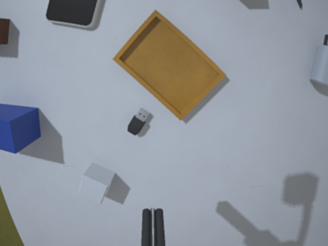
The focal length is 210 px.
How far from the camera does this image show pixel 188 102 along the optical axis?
24.0 cm

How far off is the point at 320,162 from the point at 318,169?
10mm

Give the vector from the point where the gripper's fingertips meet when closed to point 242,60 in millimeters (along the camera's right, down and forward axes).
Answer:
(96, -139, 75)

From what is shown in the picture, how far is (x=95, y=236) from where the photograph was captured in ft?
1.085

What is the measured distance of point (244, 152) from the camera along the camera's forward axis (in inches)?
10.14

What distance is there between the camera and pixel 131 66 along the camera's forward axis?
23.2cm

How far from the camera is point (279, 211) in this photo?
0.934 ft

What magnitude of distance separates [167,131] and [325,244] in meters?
0.417

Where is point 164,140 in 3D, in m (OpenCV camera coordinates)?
(0.000, 0.021, 0.260)

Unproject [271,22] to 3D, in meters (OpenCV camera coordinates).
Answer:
(0.124, -0.113, 0.205)

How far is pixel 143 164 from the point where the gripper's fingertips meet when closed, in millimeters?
127

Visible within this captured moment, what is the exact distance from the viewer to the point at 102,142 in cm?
26.8

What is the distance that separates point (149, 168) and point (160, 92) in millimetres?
102

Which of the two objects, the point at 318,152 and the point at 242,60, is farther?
the point at 318,152

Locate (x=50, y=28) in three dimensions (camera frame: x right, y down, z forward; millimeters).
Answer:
(-140, -120, 225)

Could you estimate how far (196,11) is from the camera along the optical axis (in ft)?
0.689

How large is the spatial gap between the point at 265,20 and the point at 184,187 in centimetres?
23.1

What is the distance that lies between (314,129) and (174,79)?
19.8cm

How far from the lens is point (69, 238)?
13.48 inches

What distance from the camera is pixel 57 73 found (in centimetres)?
24.3

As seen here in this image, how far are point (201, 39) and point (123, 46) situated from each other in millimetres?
85
